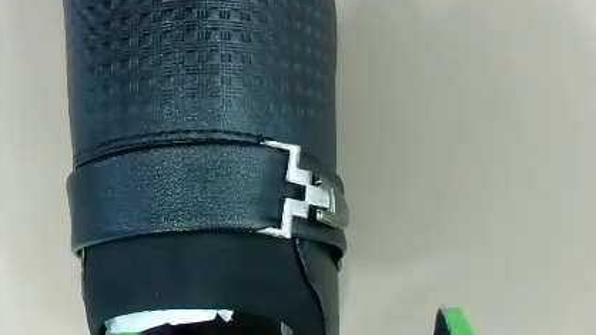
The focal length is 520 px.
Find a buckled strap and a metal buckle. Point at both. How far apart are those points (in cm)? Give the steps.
Buckled strap: at (210, 187), depth ~ 12.3 cm
Metal buckle: at (324, 196), depth ~ 13.8 cm
Offset across the image ~ 2.8 cm
Depth offset = 13.8 - 12.3 = 1.5 cm
Total distance = sqrt(offset across the image**2 + depth offset**2) = sqrt(2.8**2 + 1.5**2) = 3.2 cm
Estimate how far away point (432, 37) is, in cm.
18.4
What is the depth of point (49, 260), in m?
0.243
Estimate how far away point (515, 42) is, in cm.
18.1
